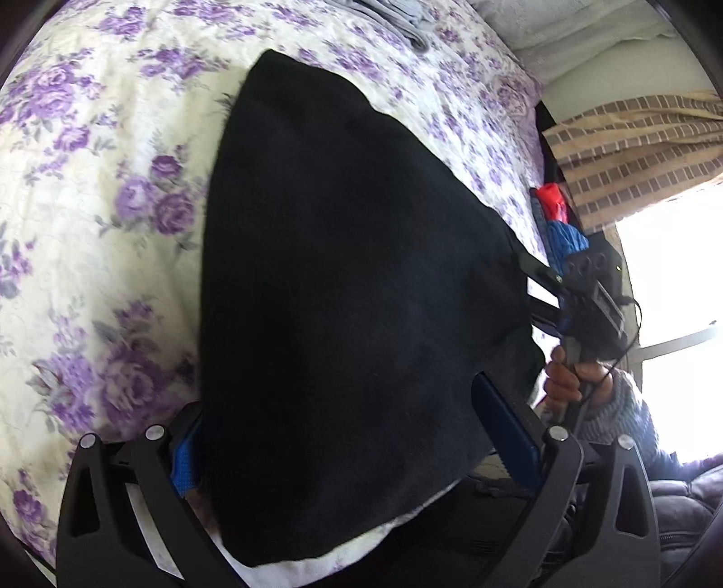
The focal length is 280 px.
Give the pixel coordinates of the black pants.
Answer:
[353, 272]

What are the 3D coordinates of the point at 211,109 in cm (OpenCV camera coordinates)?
(-7.9, -10.1, 10.9)

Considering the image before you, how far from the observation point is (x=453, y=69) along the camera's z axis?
45.2 cm

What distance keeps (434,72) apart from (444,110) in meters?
0.134

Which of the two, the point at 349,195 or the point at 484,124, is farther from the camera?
the point at 484,124

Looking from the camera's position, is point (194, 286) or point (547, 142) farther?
point (547, 142)

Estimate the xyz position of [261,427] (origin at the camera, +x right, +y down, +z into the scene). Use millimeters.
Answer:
(-35, 47, 88)

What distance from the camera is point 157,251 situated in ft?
0.283

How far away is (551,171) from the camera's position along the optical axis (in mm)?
668

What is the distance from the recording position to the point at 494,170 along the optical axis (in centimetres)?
36.8

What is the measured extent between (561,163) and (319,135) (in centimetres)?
82.7

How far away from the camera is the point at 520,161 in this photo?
0.552m

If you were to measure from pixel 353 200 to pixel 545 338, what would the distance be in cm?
38.3

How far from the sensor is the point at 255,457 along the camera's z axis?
8.4 centimetres

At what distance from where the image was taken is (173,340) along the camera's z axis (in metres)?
0.085

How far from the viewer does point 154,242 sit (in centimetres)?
8.6

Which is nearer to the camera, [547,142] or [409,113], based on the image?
[409,113]

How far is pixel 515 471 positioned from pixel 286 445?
81 mm
